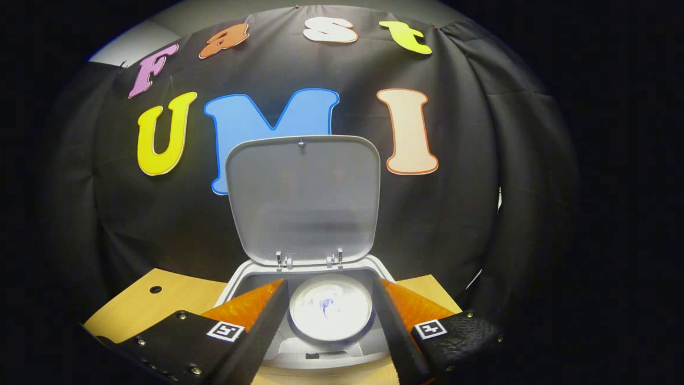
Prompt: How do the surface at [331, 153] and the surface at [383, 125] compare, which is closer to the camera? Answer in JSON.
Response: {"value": "surface at [331, 153]"}

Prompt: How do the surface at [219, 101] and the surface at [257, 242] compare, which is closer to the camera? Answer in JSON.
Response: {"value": "surface at [257, 242]"}

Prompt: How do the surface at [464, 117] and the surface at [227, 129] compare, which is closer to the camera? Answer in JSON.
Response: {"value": "surface at [227, 129]"}

